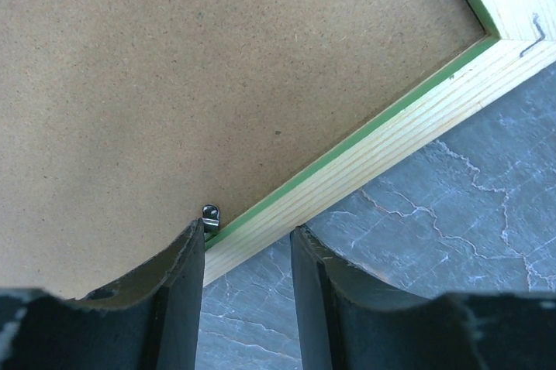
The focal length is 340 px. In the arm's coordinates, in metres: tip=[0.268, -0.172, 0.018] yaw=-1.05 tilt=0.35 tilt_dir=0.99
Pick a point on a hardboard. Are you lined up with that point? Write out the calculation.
Hardboard: pixel (122, 111)
Spot straight below the gripper: (250, 226)
Error right in the image ≈ -0.051 m
Error up in the image ≈ 0.049 m
Image right, in the arm's axes = (cos(yaw), sin(yaw)) = (cos(-1.05), sin(-1.05)) = (0.498, -0.867)
Image up, in the arm's axes = (-sin(yaw), cos(yaw)) = (0.867, 0.498)
Move = error right × image right + error up × image up = -0.051 × (0.498, -0.867) + 0.049 × (0.867, 0.498) = (0.017, 0.069) m
Goal = tip + move = (0.268, -0.172) + (0.017, 0.069) = (0.285, -0.103) m
Length of the move = √(0.017² + 0.069²) = 0.071 m
Lined up (within 0.02 m)? 0.071 ≥ 0.02, so no
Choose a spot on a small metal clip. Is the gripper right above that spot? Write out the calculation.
Small metal clip: pixel (209, 211)
Spot straight below the gripper: (250, 226)
Error right in the image ≈ -0.019 m
Error up in the image ≈ 0.004 m
Image right, in the arm's axes = (cos(yaw), sin(yaw)) = (cos(-1.05), sin(-1.05)) = (0.498, -0.867)
Image up, in the arm's axes = (-sin(yaw), cos(yaw)) = (0.867, 0.498)
Move = error right × image right + error up × image up = -0.019 × (0.498, -0.867) + 0.004 × (0.867, 0.498) = (-0.006, 0.018) m
Goal = tip + move = (0.268, -0.172) + (-0.006, 0.018) = (0.262, -0.154) m
Length of the move = √((-0.006)² + 0.018²) = 0.019 m
Lined up (within 0.02 m)? 0.019 < 0.02, so yes
